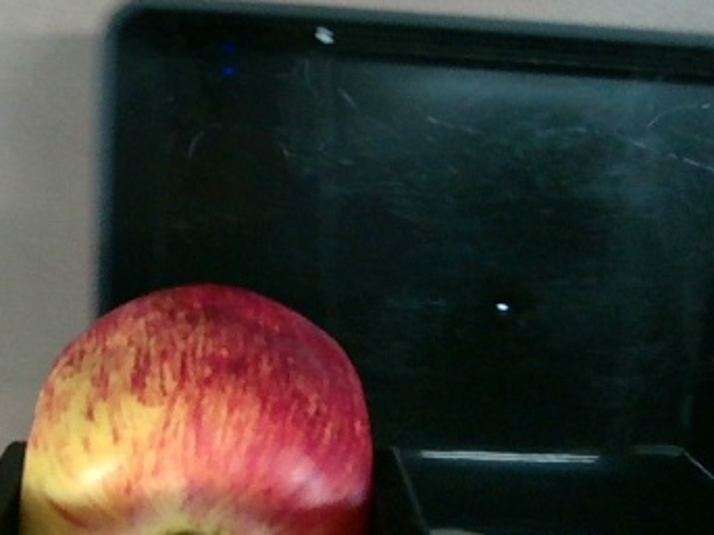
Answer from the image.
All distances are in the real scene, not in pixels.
Distance (the spot at <261, 367>, the spot at <240, 506>)	0.9 inches
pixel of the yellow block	Yellow block not found
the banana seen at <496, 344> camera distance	Banana not visible
apple pixel	<202, 488>
